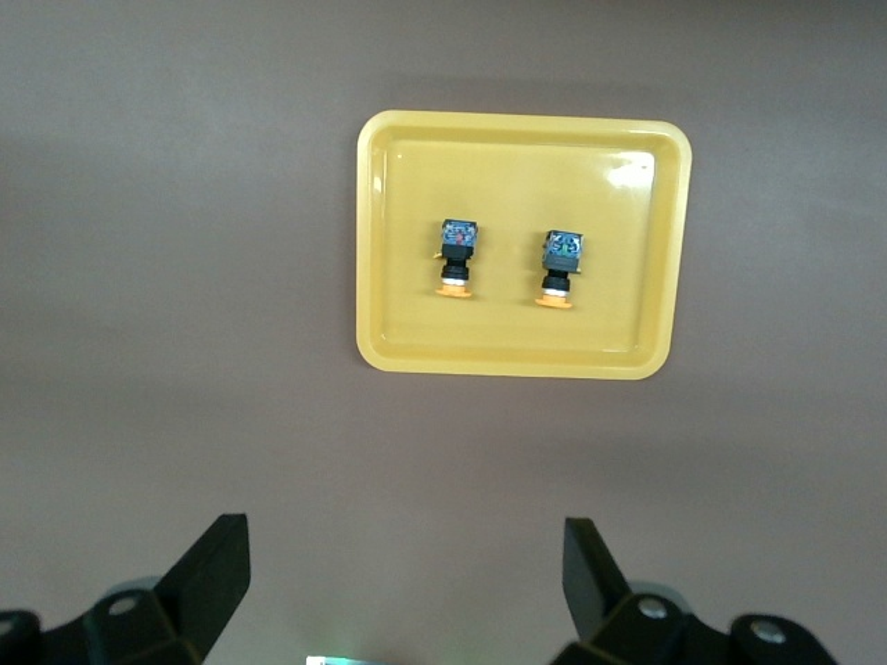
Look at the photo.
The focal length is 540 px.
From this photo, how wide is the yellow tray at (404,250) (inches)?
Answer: Just about 13.2 in.
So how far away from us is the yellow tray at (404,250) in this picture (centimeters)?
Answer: About 57.6 cm from the camera.
